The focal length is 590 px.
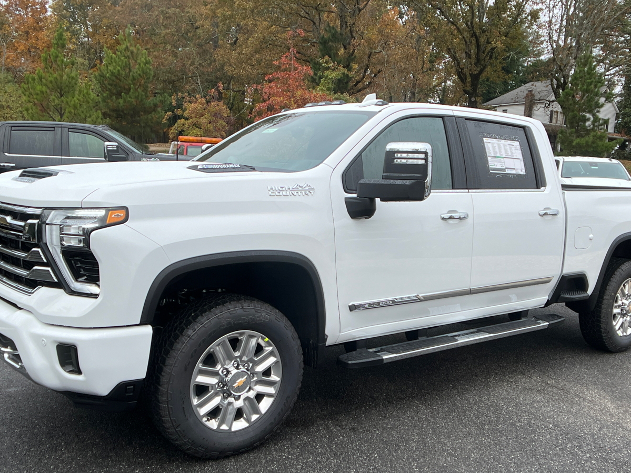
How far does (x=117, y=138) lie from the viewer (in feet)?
34.6

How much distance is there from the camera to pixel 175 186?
9.37 ft

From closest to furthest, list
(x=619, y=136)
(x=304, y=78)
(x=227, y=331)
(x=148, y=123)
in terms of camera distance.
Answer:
1. (x=227, y=331)
2. (x=304, y=78)
3. (x=148, y=123)
4. (x=619, y=136)

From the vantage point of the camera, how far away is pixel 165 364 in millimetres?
2839

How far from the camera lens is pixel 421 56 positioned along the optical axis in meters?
31.8

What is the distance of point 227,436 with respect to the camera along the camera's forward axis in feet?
10.1

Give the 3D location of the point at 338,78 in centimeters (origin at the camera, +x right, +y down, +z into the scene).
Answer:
(106, -716, 2709)

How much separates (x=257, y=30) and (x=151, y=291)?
2981cm

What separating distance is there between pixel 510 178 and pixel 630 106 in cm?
5061

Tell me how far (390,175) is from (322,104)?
4.63 feet

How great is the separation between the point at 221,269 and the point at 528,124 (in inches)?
113

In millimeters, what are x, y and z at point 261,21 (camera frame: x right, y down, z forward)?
(-2693, -10807, 30334)

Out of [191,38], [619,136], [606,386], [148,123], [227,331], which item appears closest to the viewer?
[227,331]

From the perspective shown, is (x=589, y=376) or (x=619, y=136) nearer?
(x=589, y=376)

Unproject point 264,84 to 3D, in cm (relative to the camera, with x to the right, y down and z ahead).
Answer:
(-223, -674, 2660)

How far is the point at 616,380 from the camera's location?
4.47 metres

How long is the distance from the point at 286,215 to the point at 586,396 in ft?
8.57

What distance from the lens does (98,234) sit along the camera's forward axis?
262 centimetres

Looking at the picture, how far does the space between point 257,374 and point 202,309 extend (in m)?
0.47

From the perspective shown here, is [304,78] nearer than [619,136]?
Yes

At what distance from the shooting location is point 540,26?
1308 inches

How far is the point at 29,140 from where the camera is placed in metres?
9.87
